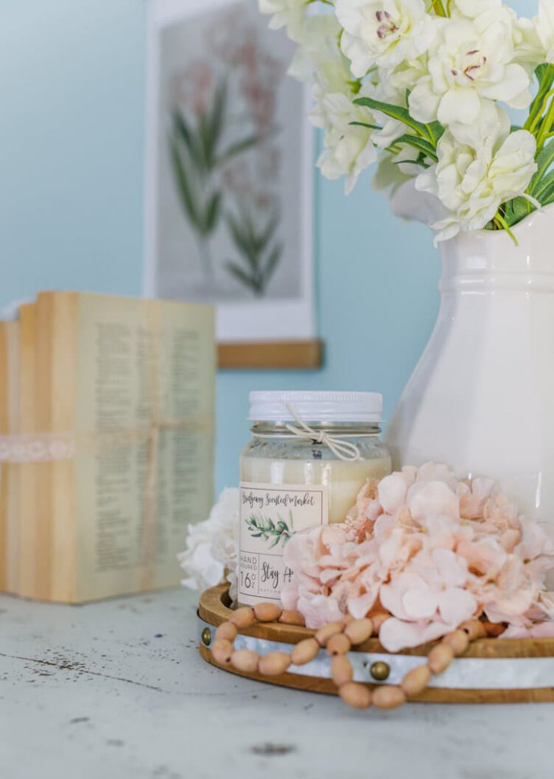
Input: Does the twine bow fall at a range of less than 500 mm from the camera?
Output: nope
Input: At what distance from the camera does the candle label appear, in millimeters? A rough figure will do. Tell me briefly.
Output: Roughly 824 mm.
Input: Let me know the depth of the wooden bead garland. [millimeters] A rough figure will do. Answer in a sentence.
Output: It's roughly 733 mm from the lens.
Input: So how far away from us is the glass candle jar in this picture, in millimeters? A rough figure will do. Answer in a sentence.
Output: It's 819 mm away.
Input: From this vantage point, how far off is the point at (149, 335), in millimeters? A rough figure will do. Answer in a sentence.
Output: The point at (149, 335) sits about 1068 mm away.
Input: Can you tell me whether the point at (55, 490) or the point at (431, 106) is closer to the camera? Answer in a sentence.
Output: That's the point at (431, 106).
